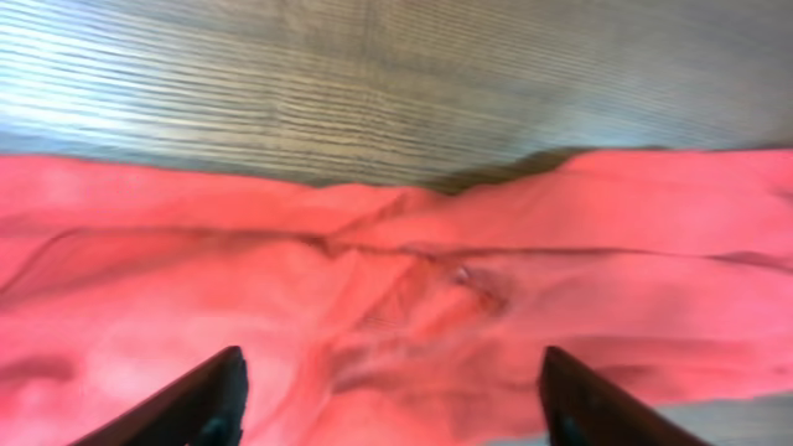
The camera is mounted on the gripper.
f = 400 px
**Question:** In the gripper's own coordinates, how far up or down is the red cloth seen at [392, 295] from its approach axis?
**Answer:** down 44 millimetres

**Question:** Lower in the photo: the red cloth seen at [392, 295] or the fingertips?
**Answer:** the fingertips

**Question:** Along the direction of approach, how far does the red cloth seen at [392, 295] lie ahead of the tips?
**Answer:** 89 millimetres

